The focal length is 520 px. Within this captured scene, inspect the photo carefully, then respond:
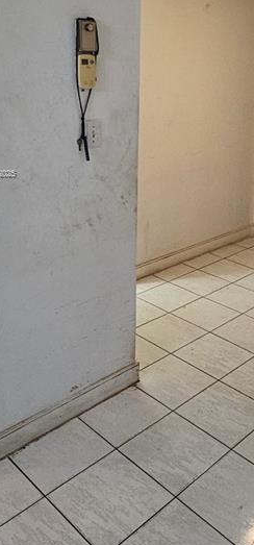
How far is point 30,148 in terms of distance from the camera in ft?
6.16

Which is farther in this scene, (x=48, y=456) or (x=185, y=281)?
(x=185, y=281)

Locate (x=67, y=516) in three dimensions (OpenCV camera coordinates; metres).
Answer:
(-0.19, 0.78, 1.96)

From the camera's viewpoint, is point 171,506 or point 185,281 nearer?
point 171,506

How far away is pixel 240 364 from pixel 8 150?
63.3 inches

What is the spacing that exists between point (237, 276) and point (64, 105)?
7.30 feet

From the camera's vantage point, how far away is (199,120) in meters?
3.69

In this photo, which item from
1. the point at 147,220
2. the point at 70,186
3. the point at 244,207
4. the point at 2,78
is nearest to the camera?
the point at 2,78

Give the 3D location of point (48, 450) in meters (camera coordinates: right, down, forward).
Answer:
(-0.29, 0.66, 2.24)

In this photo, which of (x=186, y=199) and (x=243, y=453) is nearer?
(x=243, y=453)

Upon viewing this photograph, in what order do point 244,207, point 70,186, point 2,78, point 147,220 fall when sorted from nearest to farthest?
point 2,78 → point 70,186 → point 147,220 → point 244,207

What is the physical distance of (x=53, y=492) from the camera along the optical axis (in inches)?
80.8

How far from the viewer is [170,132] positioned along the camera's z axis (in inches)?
138

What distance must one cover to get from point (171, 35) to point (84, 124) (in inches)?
65.2

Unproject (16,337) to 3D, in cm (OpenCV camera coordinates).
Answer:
(-40, 22, 209)

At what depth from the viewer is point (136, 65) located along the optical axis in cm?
206

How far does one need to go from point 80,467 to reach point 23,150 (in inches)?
47.1

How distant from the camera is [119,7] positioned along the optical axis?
6.29 ft

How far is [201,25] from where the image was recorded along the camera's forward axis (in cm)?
340

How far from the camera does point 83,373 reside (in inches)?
94.2

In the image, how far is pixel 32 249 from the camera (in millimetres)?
2020

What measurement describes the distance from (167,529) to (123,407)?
0.65 m

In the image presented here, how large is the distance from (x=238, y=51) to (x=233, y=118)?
0.52 metres
